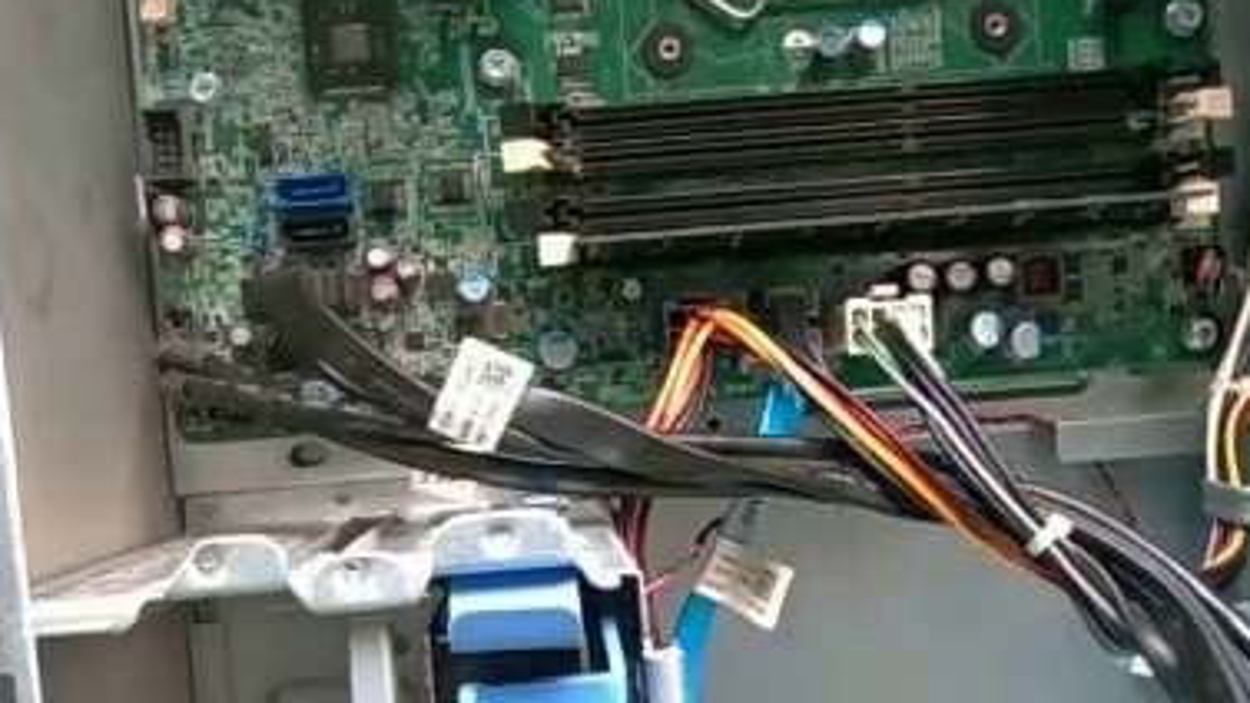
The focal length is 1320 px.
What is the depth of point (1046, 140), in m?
0.292
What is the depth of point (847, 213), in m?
0.286
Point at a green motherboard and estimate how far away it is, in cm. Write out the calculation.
Position in the image: (310, 74)
Opposite edges: (137, 51), (1208, 51)
Size in pixels = 1208 − 137 = 1071 px
Physical size ≈ 24.3 cm
Distance = focal length × physical size / size in pixels = 1320 × 24.3 / 1071 = 29.9 cm
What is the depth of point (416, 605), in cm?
16.7
